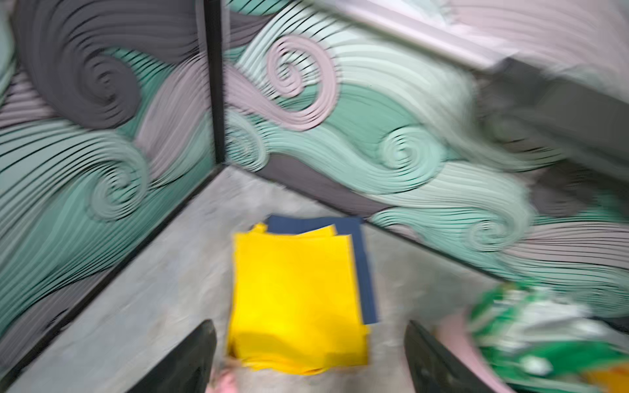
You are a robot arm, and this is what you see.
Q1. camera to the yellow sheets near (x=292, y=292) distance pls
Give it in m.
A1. 0.368

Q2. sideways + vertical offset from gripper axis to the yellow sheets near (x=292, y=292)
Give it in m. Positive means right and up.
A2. (-0.025, -0.203)

